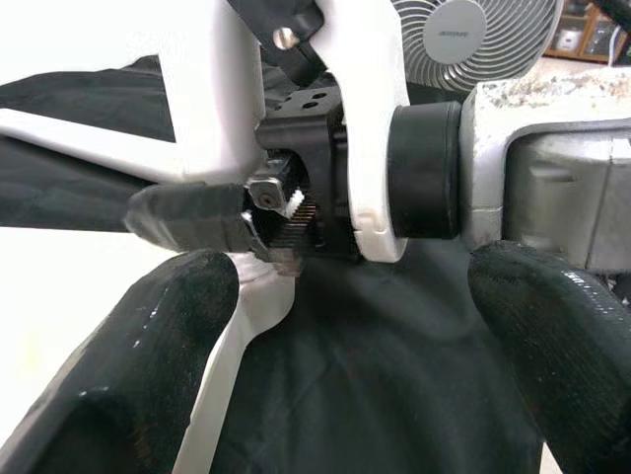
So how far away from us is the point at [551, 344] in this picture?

Around 6.9 centimetres.

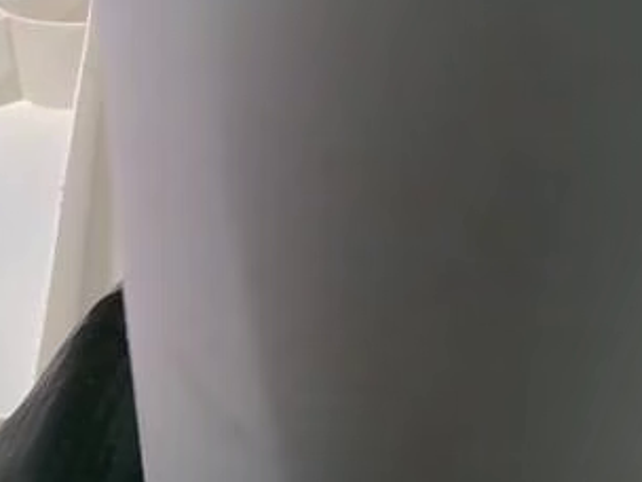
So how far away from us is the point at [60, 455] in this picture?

Around 6.2 centimetres.

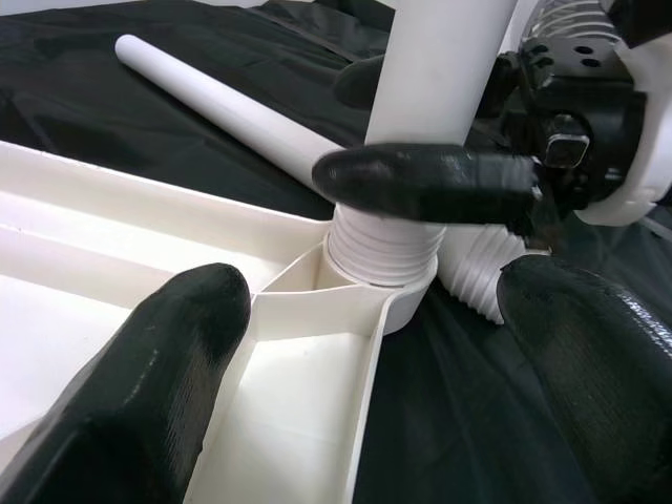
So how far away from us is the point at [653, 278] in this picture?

Around 26.8 centimetres.

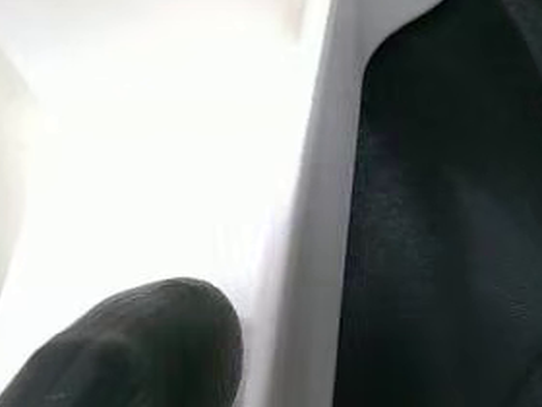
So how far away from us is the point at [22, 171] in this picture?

Around 15.4 centimetres.

